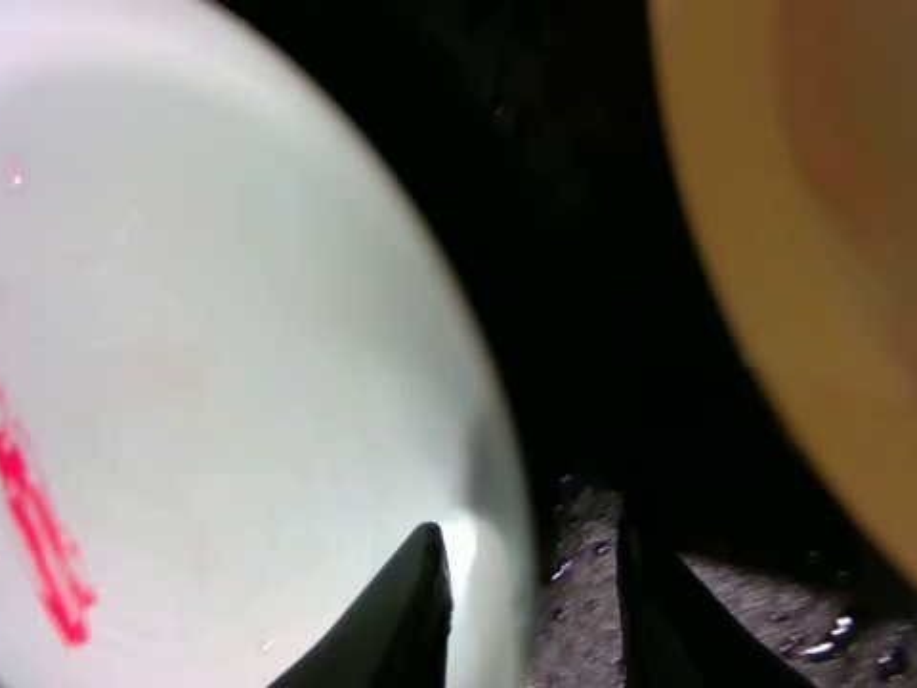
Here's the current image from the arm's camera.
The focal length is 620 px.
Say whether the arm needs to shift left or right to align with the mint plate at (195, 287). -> Left, I think.
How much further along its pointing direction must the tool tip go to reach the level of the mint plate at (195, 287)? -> Something like 3 centimetres.
